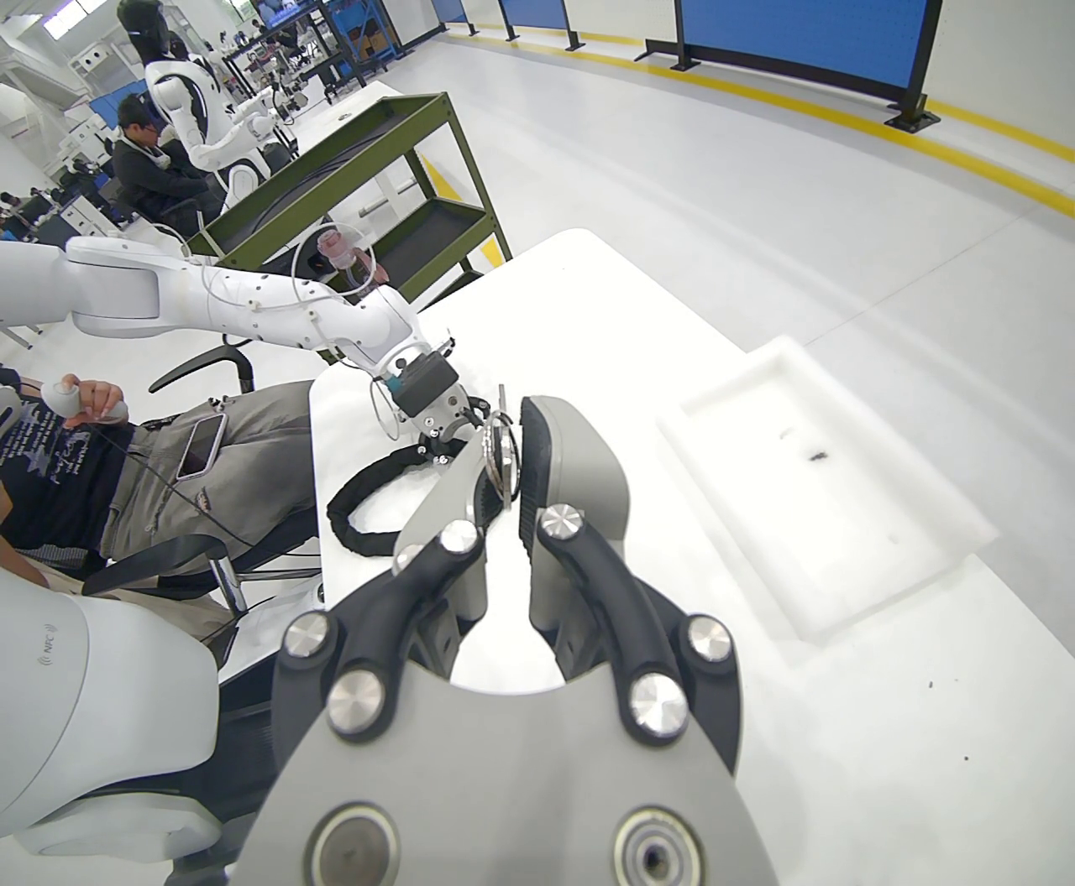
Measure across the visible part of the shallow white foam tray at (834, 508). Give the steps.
Real size: about 24.9 cm
Edge pixels: (744, 360), (903, 591)
Size in pixels = sqrt((903 - 744)^2 + (591 - 360)^2) = 280 px
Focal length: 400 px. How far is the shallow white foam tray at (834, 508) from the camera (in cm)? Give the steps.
Depth = focal length * real size / size in pixels = 400 * 24.9 / 280 = 35.6 cm
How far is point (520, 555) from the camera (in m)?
0.437
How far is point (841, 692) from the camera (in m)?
0.288
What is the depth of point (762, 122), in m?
1.828
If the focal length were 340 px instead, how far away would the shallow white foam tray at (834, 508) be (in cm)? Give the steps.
Depth = focal length * real size / size in pixels = 340 * 24.9 / 280 = 30.2 cm
